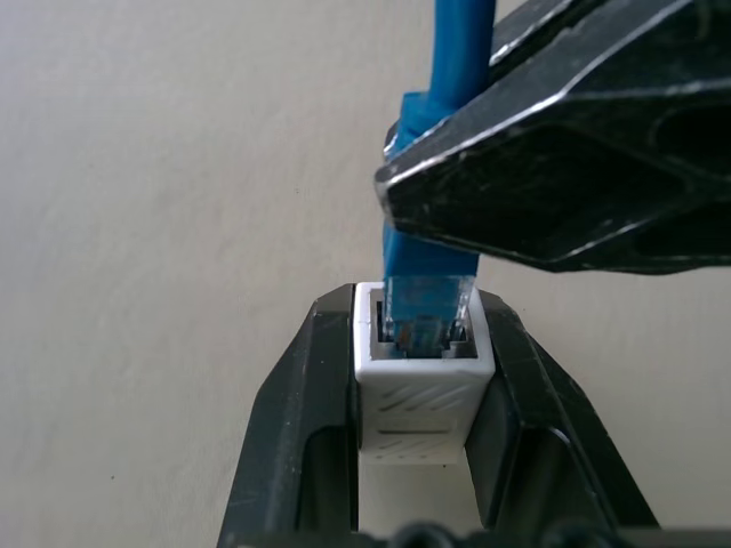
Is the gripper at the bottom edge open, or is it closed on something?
Closed on a white block

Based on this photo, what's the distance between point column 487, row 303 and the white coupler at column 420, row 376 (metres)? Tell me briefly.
The distance is about 0.024 metres.

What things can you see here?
A blue cable with a clear plug, a white block with a socket, two dark grippers and a pale surface.

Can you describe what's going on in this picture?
Dark gripper fingers at the bottom hold a small white block with a socket in it, while another dark gripper reaches in from the right holding a blue cable. The cable's clear plastic plug is at the socket's opening. Behind them is a plain, pale surface.

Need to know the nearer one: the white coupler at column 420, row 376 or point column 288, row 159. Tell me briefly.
Going with the white coupler at column 420, row 376.

